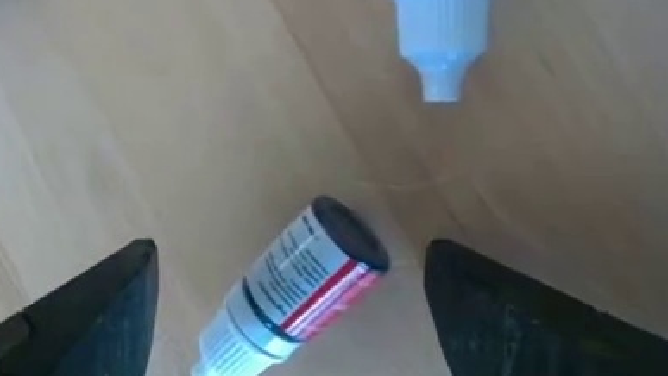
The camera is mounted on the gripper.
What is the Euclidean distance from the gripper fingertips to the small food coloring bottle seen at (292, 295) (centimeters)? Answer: 0.9
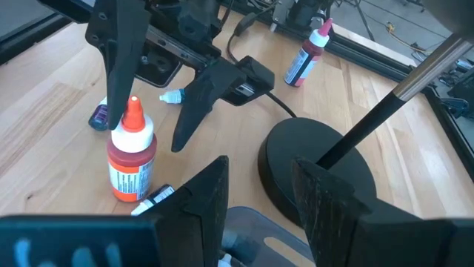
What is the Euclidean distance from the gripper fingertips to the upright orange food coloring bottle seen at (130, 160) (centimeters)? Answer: 10.3
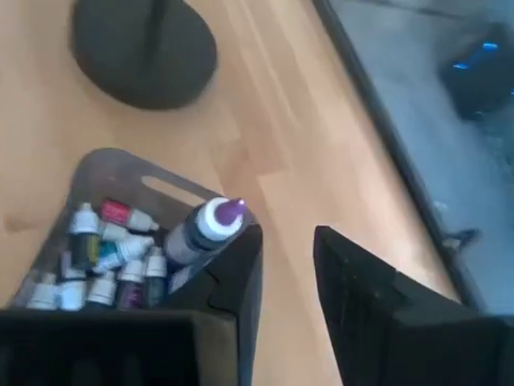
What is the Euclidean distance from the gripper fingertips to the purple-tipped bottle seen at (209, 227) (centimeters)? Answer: 12.9
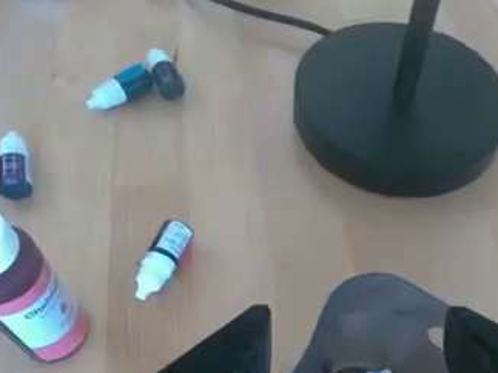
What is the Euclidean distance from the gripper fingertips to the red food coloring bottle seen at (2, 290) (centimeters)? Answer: 15.6
